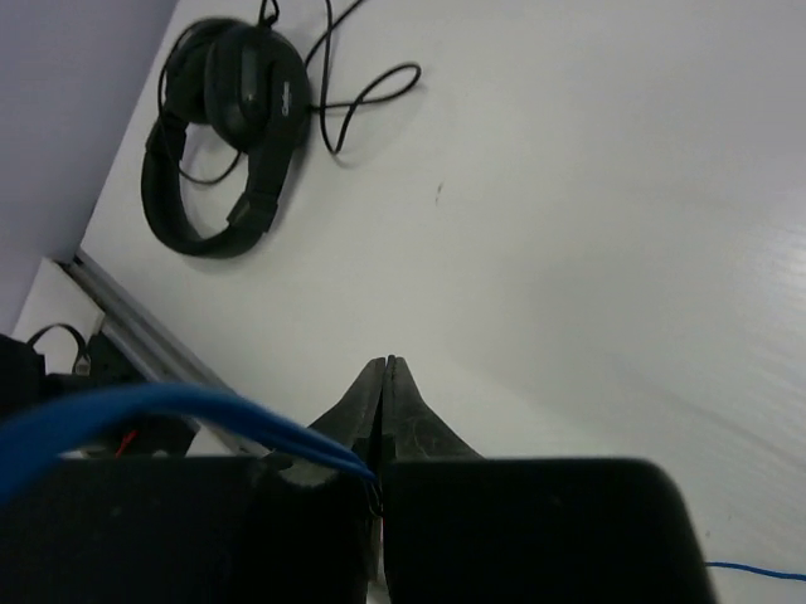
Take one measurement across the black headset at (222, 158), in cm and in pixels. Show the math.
Physical size ≈ 16.4 cm
Opposite edges: (202, 256), (251, 25)
Size in the image = √((251 − 202)² + (256 − 25)²) = 236 px
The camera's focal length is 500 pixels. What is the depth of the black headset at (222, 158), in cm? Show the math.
Depth = focal length × physical size ÷ size in the image = 500 × 16.4 ÷ 236 = 34.7 cm
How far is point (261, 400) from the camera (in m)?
0.350
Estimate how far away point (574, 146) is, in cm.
25.4
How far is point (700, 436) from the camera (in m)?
0.202
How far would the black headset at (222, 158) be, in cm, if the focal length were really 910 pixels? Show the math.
Depth = focal length × physical size ÷ size in the image = 910 × 16.4 ÷ 236 = 63.2 cm
